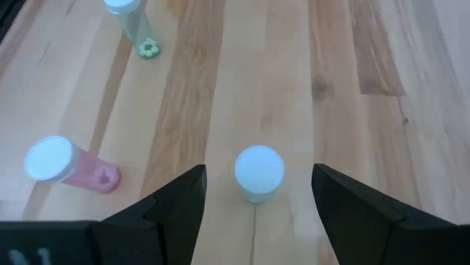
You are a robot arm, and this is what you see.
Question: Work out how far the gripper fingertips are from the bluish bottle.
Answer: 1.6 cm.

